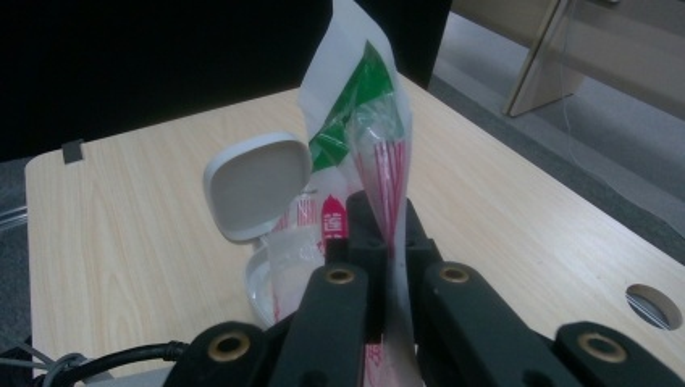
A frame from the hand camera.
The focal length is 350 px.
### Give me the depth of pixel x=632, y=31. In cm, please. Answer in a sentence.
Relative to the camera, pixel x=632, y=31 sits at a depth of 120.2 centimetres.

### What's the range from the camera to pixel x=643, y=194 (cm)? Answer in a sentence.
Pixel x=643, y=194 is at a depth of 130.9 centimetres.

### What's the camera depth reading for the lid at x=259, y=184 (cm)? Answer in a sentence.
Seen from the camera, the lid at x=259, y=184 lies at a depth of 23.5 centimetres.

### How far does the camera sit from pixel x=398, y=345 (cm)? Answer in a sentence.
From where the picture was taken, pixel x=398, y=345 is about 7.6 centimetres away.

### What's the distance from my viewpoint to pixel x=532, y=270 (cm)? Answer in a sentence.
The camera is separated from pixel x=532, y=270 by 37.5 centimetres.

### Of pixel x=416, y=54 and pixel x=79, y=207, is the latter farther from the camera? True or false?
false

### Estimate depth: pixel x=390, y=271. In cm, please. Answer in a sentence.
From where the picture was taken, pixel x=390, y=271 is about 7.9 centimetres away.

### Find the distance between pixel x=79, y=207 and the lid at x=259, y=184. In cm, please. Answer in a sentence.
The vector from pixel x=79, y=207 to the lid at x=259, y=184 has a length of 30.0 centimetres.

